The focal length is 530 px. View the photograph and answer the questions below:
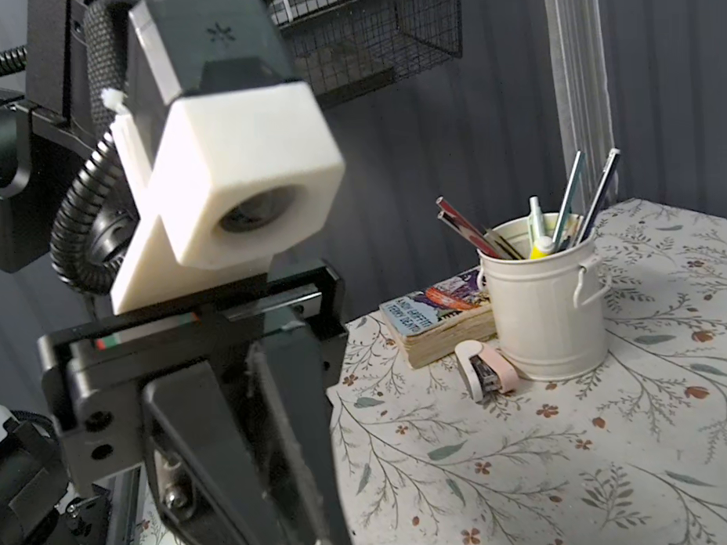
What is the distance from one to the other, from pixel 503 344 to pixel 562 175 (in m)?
0.414

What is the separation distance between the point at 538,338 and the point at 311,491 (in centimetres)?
38.6

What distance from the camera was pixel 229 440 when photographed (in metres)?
0.135

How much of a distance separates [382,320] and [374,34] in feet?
1.095

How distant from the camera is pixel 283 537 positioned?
12.6cm

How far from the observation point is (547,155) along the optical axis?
830mm

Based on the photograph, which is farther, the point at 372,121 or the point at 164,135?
the point at 372,121

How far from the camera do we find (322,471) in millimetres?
139

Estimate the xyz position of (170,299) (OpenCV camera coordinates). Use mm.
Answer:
(-62, 8, 160)

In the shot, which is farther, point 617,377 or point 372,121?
point 372,121

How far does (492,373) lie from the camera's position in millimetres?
500

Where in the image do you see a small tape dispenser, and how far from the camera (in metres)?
[484, 366], 0.509 metres

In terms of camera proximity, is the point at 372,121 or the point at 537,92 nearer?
the point at 372,121

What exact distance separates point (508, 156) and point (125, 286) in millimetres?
729

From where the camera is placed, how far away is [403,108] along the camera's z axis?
736 millimetres

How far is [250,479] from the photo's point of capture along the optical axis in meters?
0.131

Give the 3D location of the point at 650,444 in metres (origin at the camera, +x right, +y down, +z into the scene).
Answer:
(0.204, 0.118, 0.412)

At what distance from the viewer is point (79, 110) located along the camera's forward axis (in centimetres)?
18.8
